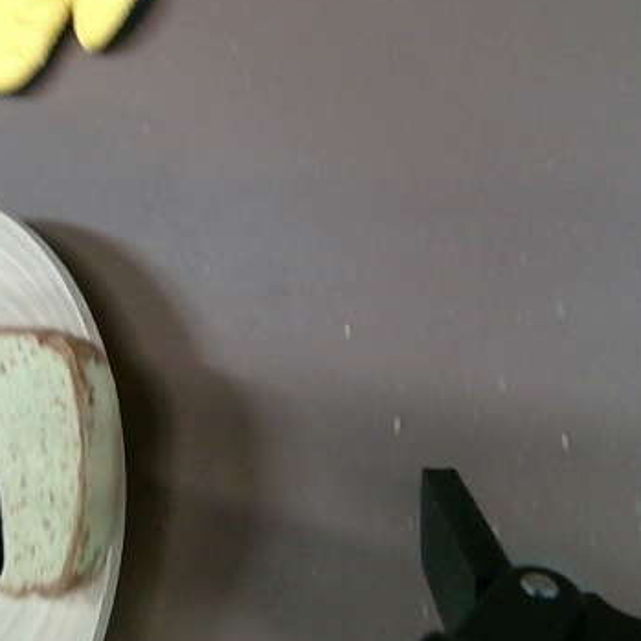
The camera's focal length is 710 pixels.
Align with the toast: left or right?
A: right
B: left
B
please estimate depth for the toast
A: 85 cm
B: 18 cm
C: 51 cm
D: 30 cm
D
